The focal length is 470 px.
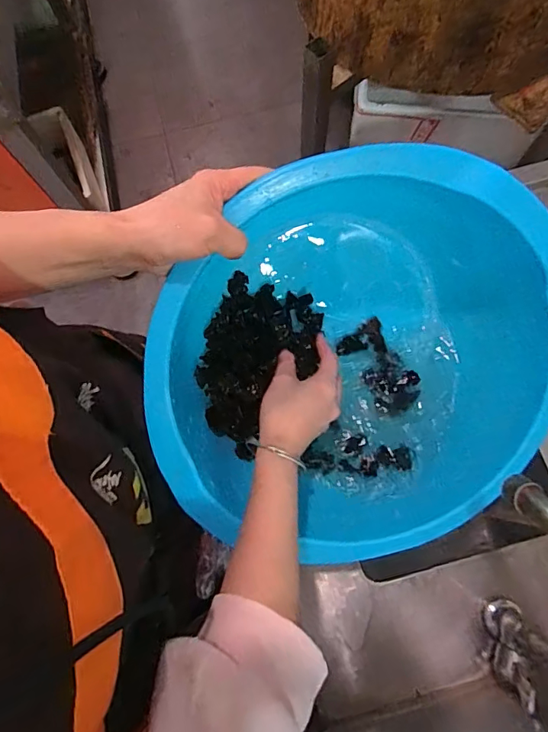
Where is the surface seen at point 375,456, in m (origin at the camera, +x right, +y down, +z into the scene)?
(0.114, 0.095, 0.544)

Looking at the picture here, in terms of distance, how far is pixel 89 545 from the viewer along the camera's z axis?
255mm

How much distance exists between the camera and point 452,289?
20.72 inches

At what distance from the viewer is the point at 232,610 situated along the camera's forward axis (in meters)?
0.352

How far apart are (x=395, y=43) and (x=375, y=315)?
74.3 cm

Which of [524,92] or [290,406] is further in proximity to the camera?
[524,92]

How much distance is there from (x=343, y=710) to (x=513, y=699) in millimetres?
172

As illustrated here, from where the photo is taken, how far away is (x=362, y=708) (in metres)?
0.550

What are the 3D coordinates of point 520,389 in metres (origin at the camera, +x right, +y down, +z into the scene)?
(0.249, 0.018, 0.478)

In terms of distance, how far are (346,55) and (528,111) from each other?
0.461 metres

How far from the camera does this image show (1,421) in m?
0.246

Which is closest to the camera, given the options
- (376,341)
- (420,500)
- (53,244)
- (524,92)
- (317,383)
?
(53,244)

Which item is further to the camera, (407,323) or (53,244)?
(407,323)

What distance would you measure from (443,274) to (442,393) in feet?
0.454

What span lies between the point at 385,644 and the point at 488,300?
39.7cm

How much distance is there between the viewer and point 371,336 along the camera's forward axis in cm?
56.5

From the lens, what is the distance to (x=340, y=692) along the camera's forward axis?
56.3 centimetres

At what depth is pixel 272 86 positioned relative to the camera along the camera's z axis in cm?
175.3

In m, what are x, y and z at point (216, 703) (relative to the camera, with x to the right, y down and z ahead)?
(-0.033, 0.188, 0.295)

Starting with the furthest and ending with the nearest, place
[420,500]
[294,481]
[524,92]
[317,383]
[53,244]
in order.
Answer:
[524,92]
[420,500]
[317,383]
[294,481]
[53,244]

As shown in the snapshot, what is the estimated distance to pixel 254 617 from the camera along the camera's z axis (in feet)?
1.138

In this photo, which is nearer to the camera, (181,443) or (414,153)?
(414,153)

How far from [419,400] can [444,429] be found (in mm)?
41
